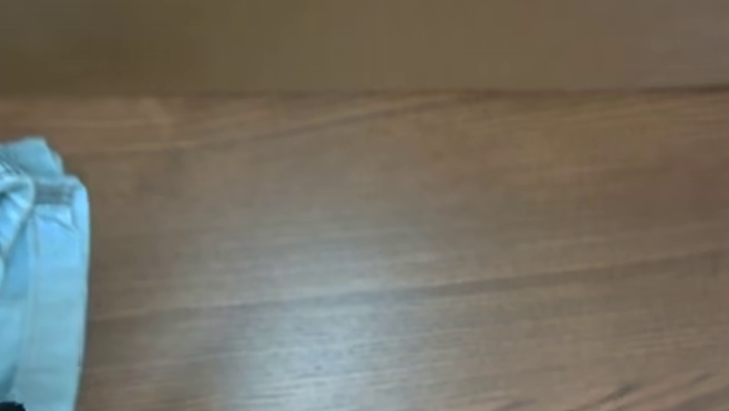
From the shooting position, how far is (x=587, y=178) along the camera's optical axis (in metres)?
0.506

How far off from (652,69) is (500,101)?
13.0 centimetres

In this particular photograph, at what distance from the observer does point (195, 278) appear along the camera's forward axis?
38.1 cm

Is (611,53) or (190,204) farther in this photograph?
(611,53)

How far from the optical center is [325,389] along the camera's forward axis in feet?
1.256

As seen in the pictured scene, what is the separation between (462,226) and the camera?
0.456m

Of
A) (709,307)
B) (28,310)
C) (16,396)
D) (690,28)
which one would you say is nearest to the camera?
(16,396)

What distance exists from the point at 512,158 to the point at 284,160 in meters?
0.196

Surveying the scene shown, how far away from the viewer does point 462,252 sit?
449 millimetres

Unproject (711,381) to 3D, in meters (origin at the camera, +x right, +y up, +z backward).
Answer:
(0.281, -0.144, -0.477)

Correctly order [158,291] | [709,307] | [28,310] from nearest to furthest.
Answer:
[28,310] → [158,291] → [709,307]

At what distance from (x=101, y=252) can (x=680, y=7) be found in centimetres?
43.1

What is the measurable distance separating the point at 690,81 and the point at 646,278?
194 millimetres

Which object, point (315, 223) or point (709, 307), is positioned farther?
point (709, 307)

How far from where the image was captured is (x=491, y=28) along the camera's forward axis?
396 millimetres

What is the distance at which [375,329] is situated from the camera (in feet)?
1.337

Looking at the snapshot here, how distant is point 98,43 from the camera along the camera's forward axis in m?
0.333

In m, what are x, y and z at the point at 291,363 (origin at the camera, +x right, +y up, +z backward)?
(-0.051, -0.111, -0.381)

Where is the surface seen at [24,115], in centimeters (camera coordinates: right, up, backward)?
(-24.6, 6.6, -38.0)

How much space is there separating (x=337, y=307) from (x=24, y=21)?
0.270m

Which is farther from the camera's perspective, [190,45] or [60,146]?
[60,146]

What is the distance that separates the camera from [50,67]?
1.146 ft

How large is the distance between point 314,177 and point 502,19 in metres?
0.170
